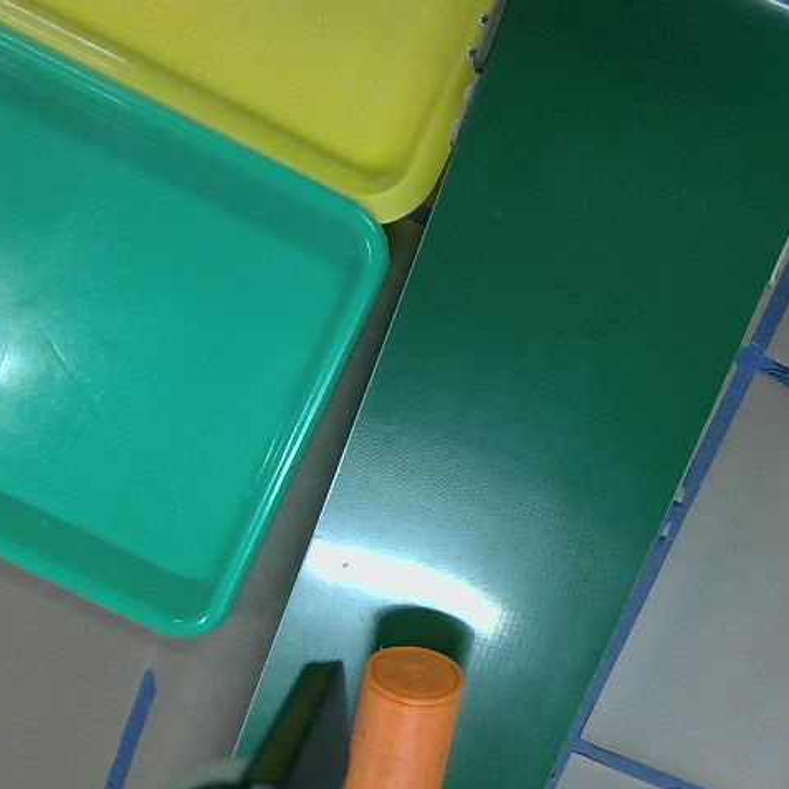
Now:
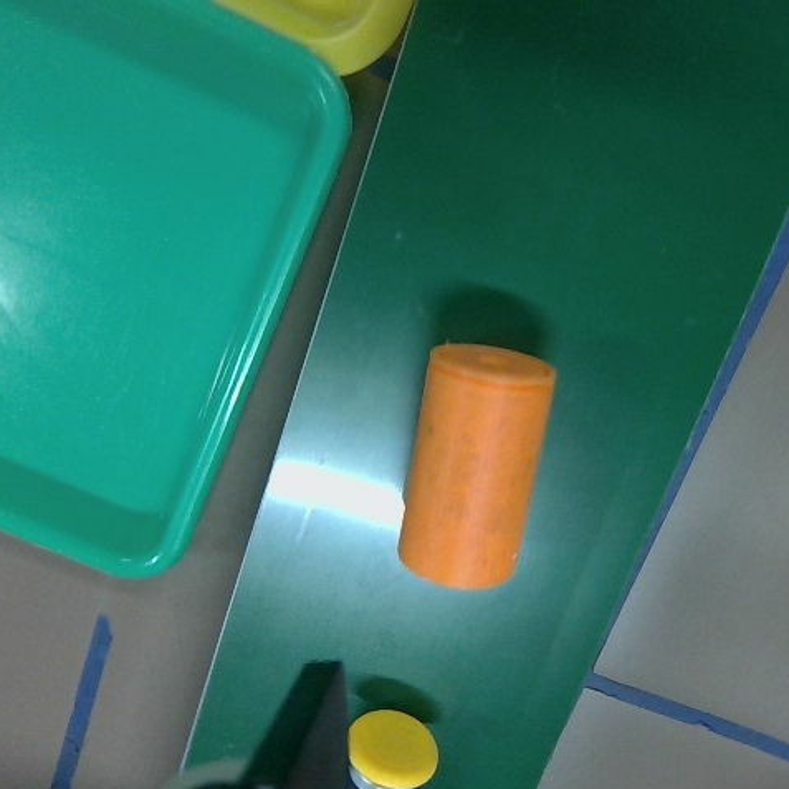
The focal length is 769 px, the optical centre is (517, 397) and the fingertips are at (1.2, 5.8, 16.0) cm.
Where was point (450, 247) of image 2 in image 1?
[467, 365]
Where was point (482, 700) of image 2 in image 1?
[478, 747]
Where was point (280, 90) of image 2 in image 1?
[331, 233]
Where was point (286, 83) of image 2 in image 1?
[337, 228]
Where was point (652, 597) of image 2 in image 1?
[633, 670]
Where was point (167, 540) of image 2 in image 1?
[214, 604]
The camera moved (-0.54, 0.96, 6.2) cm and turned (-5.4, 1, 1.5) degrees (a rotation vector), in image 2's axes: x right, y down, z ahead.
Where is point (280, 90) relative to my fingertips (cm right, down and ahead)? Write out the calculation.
Same point in image 1: (331, 233)
Lens distortion: small
With the camera's turn undone = (331, 233) rotated by (5.4, -1, -1.5) degrees = (307, 160)
Parallax in y = 160 − 90 = 70 px
Pixels from centre = 160 − 397 = -237 px
Depth = (focal length × move down − pixels from centre × move ahead) ÷ parallax = (769 × 0.96 − (-237) × 6.2) ÷ 70 = (738.24 − (-1469.4)) ÷ 70 = 2207.64 ÷ 70 = 31.5 cm
Right of the camera = (x − centre x) × depth ÷ focal length = (280 − 517) × 31.5 ÷ 769 = -9.7 cm
Down from the camera = (y − centre y) × depth ÷ focal length = (90 − 397) × 31.5 ÷ 769 = -12.6 cm
Offset = (right, down, depth) − fingertips = (-9.7, -12.6, 31.5) − (1.2, 5.8, 16.0) = (-10.9, -18.4, 15.5) cm
Is that point where the fingertips would close? no
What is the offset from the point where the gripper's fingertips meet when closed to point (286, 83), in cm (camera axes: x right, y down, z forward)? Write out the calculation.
Same point in image 1: (337, 228)
Lens distortion: small
With the camera's turn undone = (337, 228) rotated by (5.4, -1, -1.5) degrees = (313, 154)
Parallax in y = 154 − 83 = 71 px
Pixels from centre = 154 − 397 = -243 px
Depth = (focal length × move down − pixels from centre × move ahead) ÷ parallax = (769 × 0.96 − (-243) × 6.2) ÷ 71 = (738.24 − (-1506.6)) ÷ 71 = 2244.84 ÷ 71 = 31.6 cm
Right of the camera = (x − centre x) × depth ÷ focal length = (286 − 517) × 31.6 ÷ 769 = -9.5 cm
Down from the camera = (y − centre y) × depth ÷ focal length = (83 − 397) × 31.6 ÷ 769 = -12.9 cm
Offset = (right, down, depth) − fingertips = (-9.5, -12.9, 31.6) − (1.2, 5.8, 16.0) = (-10.7, -18.7, 15.6) cm
Is that point where the fingertips would close? no
